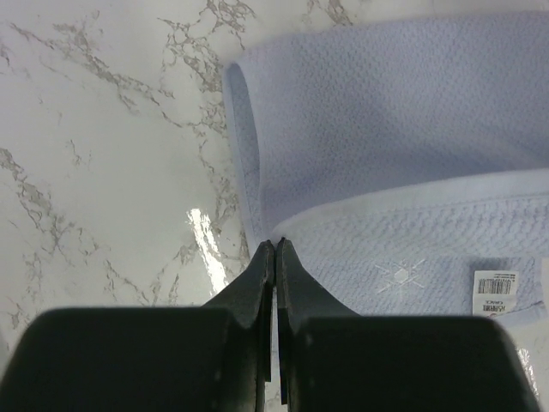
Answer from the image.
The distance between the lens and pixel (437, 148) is 9.6 inches.
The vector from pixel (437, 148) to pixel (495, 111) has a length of 2.0 inches.
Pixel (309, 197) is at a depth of 9.3 inches.
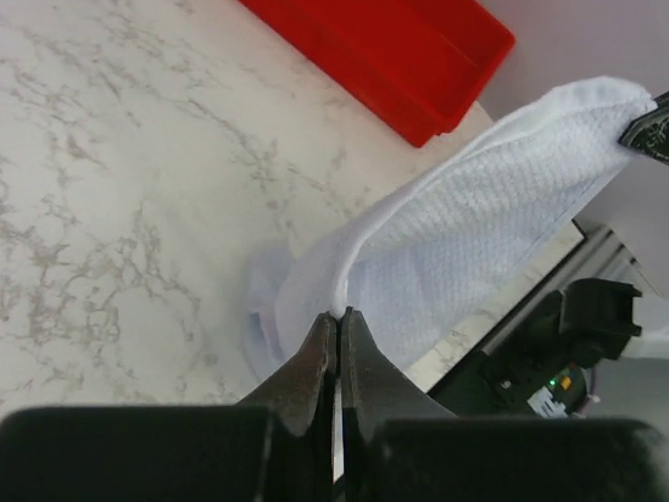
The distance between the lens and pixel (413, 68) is 29.8 inches.
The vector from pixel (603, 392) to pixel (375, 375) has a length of 26.8 inches.
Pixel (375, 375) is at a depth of 3.7 inches.
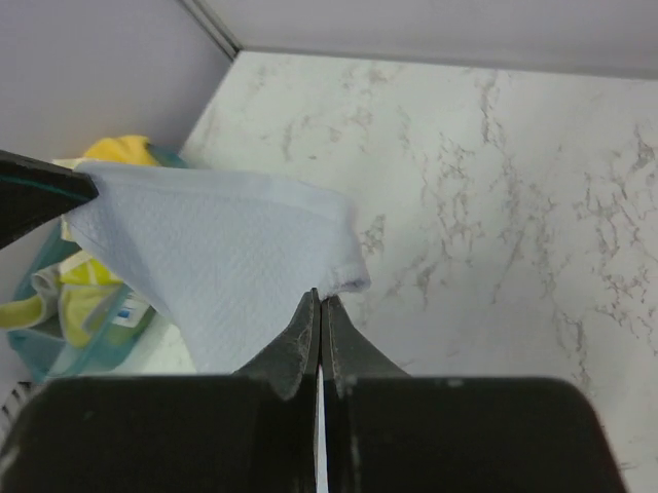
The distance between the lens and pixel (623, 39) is 15.4 inches.
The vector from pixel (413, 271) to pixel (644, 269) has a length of 7.9 inches.
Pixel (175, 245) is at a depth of 8.2 inches.
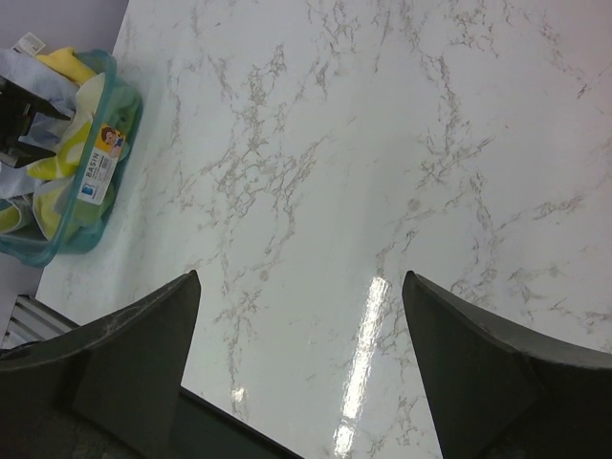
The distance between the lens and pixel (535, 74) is 13.6 inches.
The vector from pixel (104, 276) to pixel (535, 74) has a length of 25.4 inches.
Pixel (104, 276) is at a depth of 24.0 inches.
